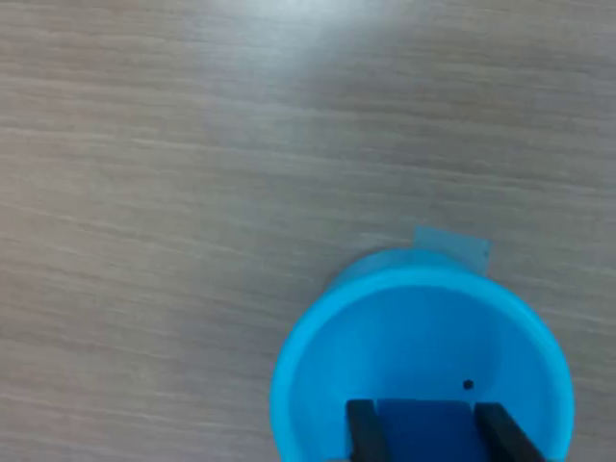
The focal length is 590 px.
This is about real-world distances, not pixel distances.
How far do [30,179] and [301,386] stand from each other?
15.7 centimetres

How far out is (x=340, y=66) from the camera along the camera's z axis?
25.1cm

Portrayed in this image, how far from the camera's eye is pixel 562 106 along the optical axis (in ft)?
0.805

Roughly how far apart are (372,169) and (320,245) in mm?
41

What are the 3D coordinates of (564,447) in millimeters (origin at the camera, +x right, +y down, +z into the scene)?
(83, 69, 192)

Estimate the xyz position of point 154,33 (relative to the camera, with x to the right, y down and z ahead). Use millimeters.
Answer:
(-66, -86, 257)

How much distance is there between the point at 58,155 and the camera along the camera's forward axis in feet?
0.888

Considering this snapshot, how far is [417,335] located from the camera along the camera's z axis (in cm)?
26.6

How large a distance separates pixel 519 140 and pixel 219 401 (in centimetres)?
18.2

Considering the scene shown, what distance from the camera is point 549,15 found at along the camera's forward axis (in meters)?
0.240

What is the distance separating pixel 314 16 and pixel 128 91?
88mm

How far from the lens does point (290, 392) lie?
20.6 centimetres

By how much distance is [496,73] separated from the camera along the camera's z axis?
246mm

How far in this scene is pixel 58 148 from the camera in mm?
270

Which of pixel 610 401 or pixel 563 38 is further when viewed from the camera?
pixel 610 401

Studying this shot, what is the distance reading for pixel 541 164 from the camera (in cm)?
25.0

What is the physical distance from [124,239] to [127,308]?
0.034 m

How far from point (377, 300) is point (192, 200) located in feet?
0.314

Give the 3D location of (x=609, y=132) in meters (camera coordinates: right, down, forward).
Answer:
(0.125, -0.042, 0.245)

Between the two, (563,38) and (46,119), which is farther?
(46,119)
